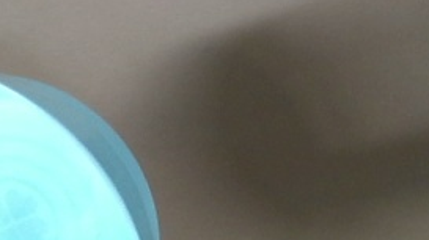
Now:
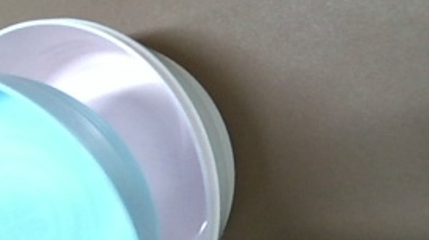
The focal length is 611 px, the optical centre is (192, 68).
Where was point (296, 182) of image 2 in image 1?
hidden
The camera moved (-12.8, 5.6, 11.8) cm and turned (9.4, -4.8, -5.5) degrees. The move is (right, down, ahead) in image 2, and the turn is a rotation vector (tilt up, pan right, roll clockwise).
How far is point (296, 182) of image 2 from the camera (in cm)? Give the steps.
In image 1: hidden, so can't triangulate
Estimated depth: about 23.1 cm
